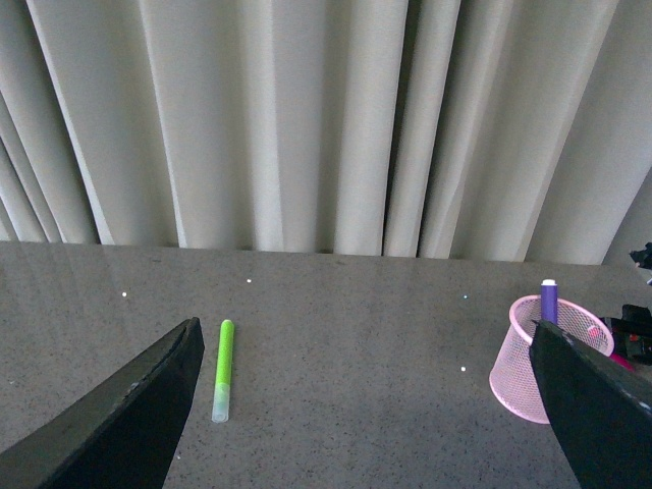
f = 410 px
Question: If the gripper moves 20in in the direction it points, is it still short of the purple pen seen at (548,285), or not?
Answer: No.

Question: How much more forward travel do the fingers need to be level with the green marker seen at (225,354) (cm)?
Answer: 26cm.

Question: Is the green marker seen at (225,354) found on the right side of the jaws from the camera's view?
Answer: No.

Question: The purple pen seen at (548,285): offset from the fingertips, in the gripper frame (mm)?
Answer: Right 213mm, down 162mm and forward 253mm.

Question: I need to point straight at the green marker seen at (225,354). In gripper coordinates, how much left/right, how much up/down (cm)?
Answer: Left 12cm and down 26cm.

